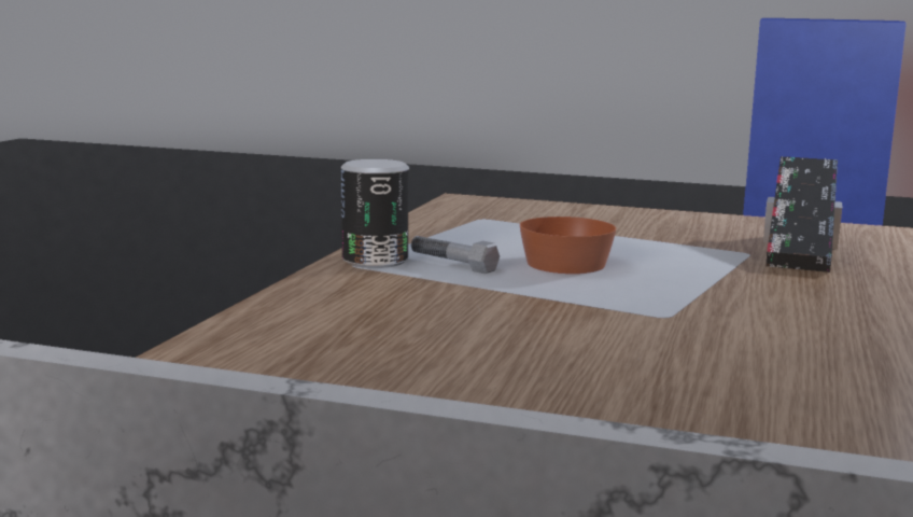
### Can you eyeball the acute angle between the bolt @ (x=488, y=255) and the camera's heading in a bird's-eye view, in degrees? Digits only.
53

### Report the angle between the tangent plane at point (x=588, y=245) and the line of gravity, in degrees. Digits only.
11

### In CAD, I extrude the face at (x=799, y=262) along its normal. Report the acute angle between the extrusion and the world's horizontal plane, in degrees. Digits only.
22

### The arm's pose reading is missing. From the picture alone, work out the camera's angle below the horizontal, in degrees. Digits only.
14

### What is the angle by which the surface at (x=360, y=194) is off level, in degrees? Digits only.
90

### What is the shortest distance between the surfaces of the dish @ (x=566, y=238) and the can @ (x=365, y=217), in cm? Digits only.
12.3

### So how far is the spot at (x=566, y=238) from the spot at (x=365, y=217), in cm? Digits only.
21.7

